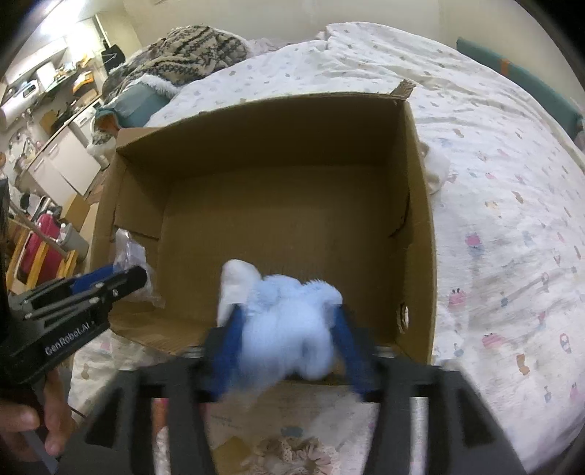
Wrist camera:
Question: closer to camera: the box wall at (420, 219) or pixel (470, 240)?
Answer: the box wall at (420, 219)

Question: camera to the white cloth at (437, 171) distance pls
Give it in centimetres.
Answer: 20.0 centimetres

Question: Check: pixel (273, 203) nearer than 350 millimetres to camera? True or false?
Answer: true

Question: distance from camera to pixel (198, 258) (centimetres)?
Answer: 23.9 centimetres

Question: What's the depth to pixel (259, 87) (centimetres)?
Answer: 53.1 centimetres

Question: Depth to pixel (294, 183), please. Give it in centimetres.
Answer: 23.1 centimetres

